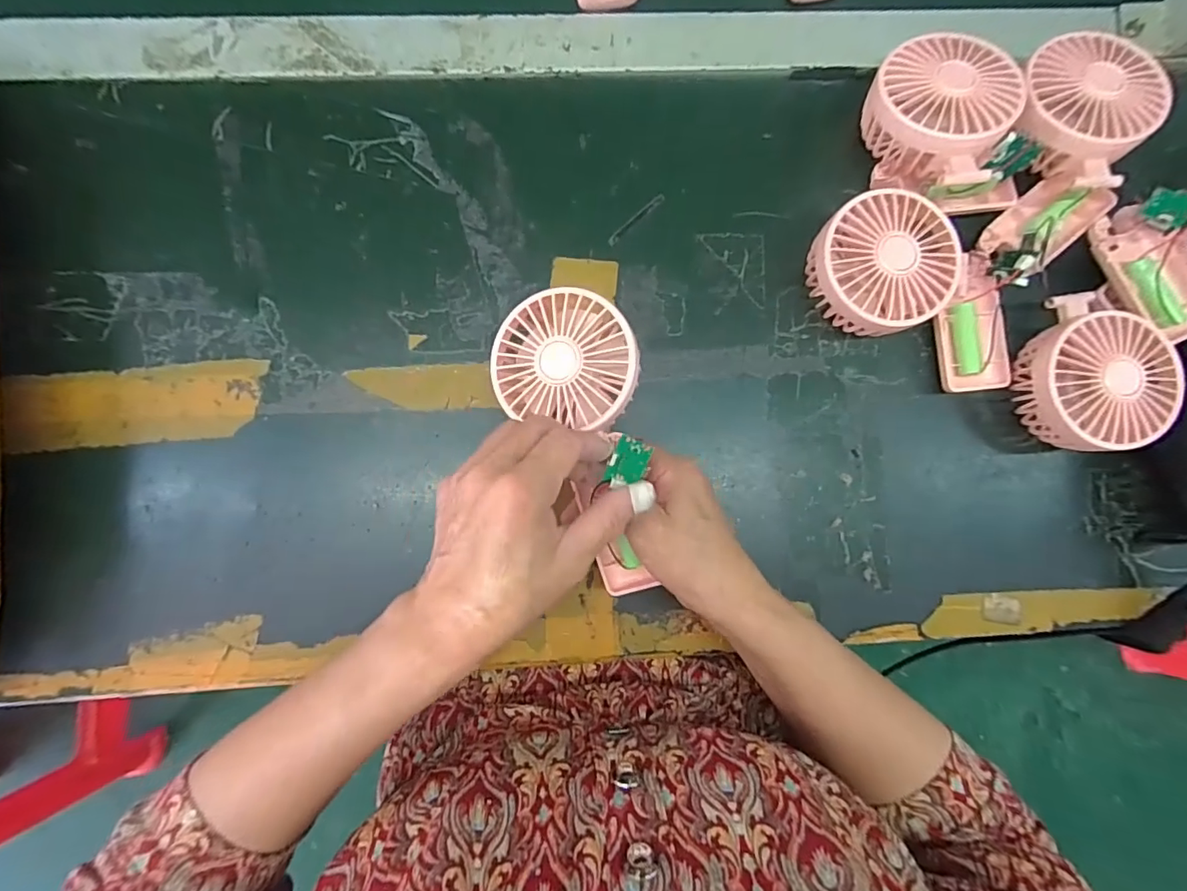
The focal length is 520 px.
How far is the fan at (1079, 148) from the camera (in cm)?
34.7
